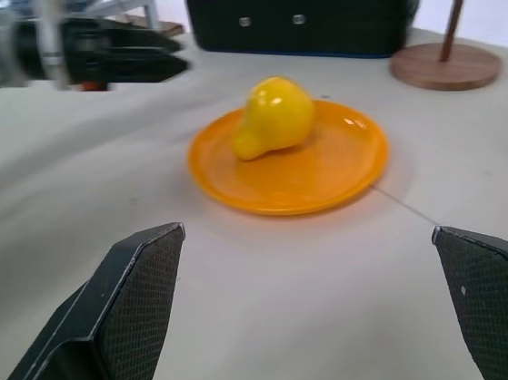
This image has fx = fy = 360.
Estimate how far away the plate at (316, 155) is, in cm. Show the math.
True size ≈ 18.9 cm
Edges: (190, 170), (388, 148)
Apparent size = √((388 − 190)² + (170 − 148)²) = 199 px
Depth = focal length × true size ÷ apparent size = 360 × 18.9 ÷ 199 = 34.2 cm
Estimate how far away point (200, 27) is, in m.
0.60
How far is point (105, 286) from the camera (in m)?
0.07
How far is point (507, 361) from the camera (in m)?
0.07
